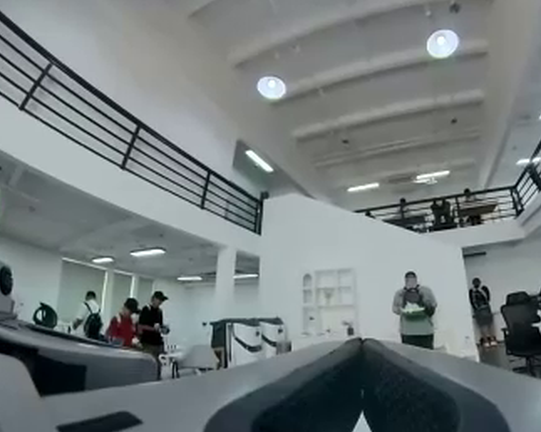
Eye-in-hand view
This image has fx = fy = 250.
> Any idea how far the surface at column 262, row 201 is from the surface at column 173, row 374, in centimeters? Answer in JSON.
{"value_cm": 415.8}
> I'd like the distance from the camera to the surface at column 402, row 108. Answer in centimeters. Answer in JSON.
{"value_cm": 581.9}
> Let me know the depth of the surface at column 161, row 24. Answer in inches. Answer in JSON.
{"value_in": 168.4}
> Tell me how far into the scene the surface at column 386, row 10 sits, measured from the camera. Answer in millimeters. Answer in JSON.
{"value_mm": 3694}
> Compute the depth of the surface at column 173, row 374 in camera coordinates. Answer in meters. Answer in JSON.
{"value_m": 2.673}
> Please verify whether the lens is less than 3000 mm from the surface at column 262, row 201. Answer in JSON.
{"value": false}
